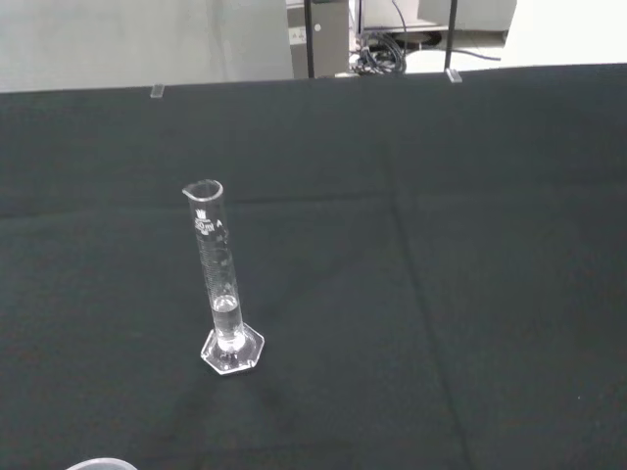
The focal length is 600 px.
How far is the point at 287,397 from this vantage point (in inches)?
21.61

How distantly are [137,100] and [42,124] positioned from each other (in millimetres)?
148

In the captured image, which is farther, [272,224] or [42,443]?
[272,224]

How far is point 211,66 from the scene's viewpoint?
1.650 meters

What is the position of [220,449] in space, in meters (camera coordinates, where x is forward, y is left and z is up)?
(0.512, 0.081, -0.182)

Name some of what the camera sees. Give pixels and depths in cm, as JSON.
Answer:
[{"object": "cylinder", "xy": [221, 280], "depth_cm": 51.2}]

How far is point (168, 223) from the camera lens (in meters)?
0.740

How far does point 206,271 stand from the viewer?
508mm

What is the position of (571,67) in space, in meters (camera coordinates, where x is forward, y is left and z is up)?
(1.047, -0.442, 0.294)

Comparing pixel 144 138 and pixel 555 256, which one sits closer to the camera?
pixel 555 256

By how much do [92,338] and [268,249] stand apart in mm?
213

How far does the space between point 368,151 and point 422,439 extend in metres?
0.452

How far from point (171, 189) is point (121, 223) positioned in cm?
8.5

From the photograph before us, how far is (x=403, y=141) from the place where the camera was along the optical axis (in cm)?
87.3

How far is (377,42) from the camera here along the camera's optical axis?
8.614 feet

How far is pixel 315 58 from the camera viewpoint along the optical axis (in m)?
2.077

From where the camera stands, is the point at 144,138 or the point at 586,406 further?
the point at 144,138

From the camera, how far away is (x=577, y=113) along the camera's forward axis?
36.52 inches
